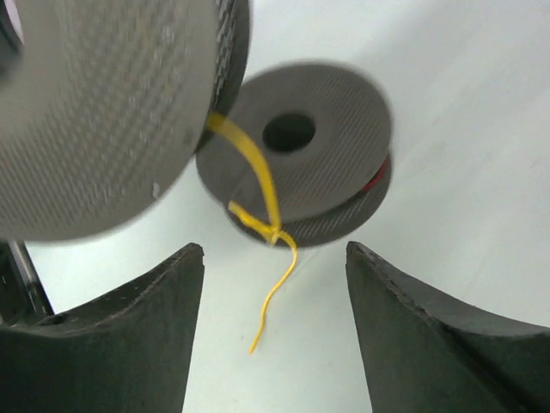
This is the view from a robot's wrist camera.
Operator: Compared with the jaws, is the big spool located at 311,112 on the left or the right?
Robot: right
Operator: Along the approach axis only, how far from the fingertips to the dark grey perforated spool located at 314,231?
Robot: 128 mm
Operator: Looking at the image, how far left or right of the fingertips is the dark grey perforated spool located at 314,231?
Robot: right: 38 mm
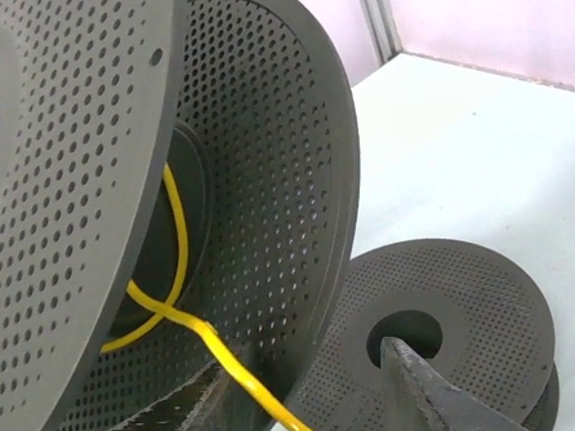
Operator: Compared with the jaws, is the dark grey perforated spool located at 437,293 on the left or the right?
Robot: right
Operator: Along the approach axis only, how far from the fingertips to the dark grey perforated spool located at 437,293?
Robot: 174 mm
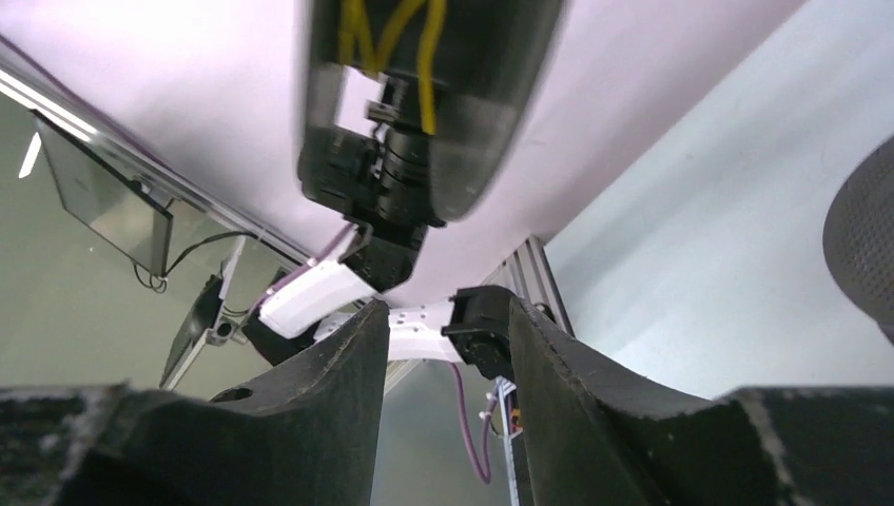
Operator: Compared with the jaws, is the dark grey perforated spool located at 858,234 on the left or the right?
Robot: right
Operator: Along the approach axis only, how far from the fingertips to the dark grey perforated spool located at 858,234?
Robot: 113 mm
